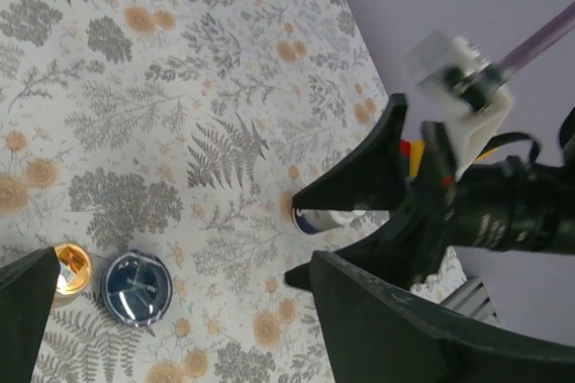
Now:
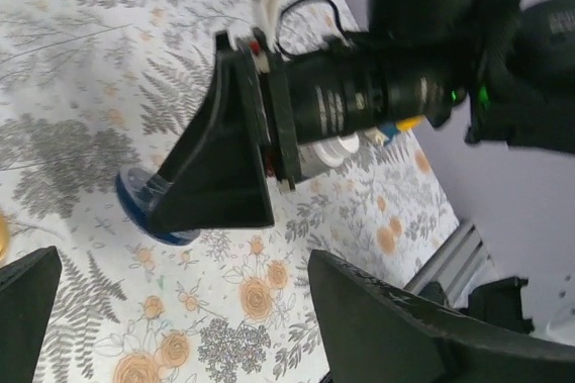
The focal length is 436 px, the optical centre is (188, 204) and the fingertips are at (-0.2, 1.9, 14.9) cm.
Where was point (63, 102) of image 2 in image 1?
[127, 159]
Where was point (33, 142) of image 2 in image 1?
[103, 191]
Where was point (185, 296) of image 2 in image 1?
[208, 321]
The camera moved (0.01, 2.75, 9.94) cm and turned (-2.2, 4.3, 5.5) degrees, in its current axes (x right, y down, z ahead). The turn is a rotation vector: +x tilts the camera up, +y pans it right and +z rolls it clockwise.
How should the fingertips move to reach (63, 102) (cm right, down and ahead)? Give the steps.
Match in image 1: (127, 159)
Lens distortion: small
Without the rotation = (127, 159) rotated by (2.2, -4.3, -5.5) degrees = (88, 149)
Parallax in y = 149 - 102 = 47 px
Pixels from centre = 149 - 204 = -55 px
Depth = (focal length × move down - pixels from centre × move ahead) / parallax = (436 × 2.75 - (-55) × 9.94) / 47 = (1199 - (-546.7)) / 47 = 1745.7 / 47 = 37.1 cm
Right of the camera = (x - centre x) × depth / focal length = (63 - 188) × 37.1 / 436 = -10.6 cm
Down from the camera = (y - centre y) × depth / focal length = (102 - 204) × 37.1 / 436 = -8.7 cm
Offset = (right, down, depth) - fingertips = (-10.6, -8.7, 37.1) - (-0.2, 1.9, 14.9) = (-10.4, -10.6, 22.2) cm
If I closed now, would that point be between the fingertips? no
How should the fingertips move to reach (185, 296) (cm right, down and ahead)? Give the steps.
Match in image 1: (208, 321)
Lens distortion: small
Without the rotation = (208, 321) rotated by (2.2, -4.3, -5.5) degrees = (185, 302)
Parallax in y = 302 - 296 = 6 px, too small to triangulate
Depth ≈ 38.2 cm
Right of the camera = (x - centre x) × depth / focal length = (185 - 188) × 38.2 / 436 = -0.3 cm
Down from the camera = (y - centre y) × depth / focal length = (296 - 204) × 38.2 / 436 = 8.1 cm
Offset = (right, down, depth) - fingertips = (-0.3, 8.1, 38.2) - (-0.2, 1.9, 14.9) = (-0.1, 6.2, 23.3) cm
If I closed now, would that point be between the fingertips? no
